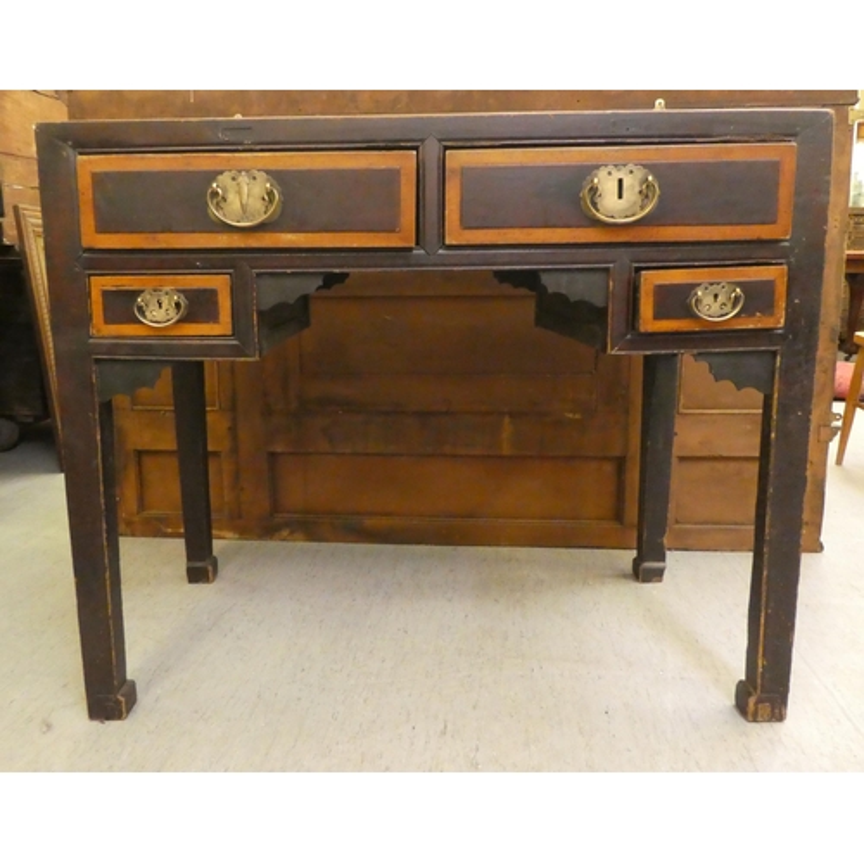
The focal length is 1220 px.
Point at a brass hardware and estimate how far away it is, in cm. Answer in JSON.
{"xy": [619, 194], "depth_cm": 157.6}
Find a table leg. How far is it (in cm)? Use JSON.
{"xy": [776, 546], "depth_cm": 168.4}
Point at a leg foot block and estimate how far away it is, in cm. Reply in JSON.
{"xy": [759, 705], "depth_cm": 171.4}
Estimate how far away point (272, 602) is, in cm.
210.3
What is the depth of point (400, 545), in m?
2.385
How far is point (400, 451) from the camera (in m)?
2.344
